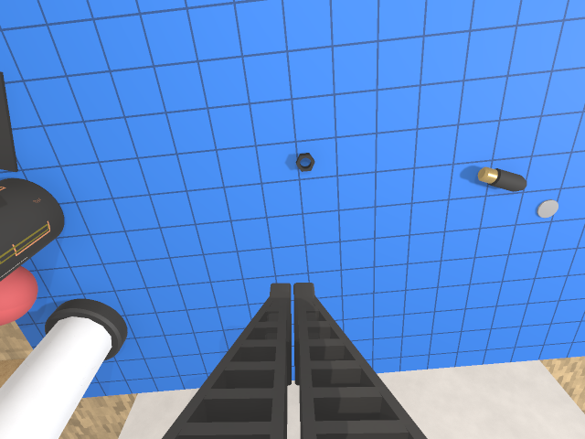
So how far away from us is the coin seen at (547, 208) in this picture? Report lengths in cm. Leave out the unit.
34.6

I'm trying to figure out if the surface at (69, 437) or the plug seen at (502, 179) is closer to the camera. Which?
plug seen at (502, 179)

What is the depth value of the nut seen at (307, 167)? Report lengths in cm. Leave out the unit.
31.6

Checking: how far is the surface at (458, 221) from my camera right now? Report lengths in cm. Leave out the unit.
35.3

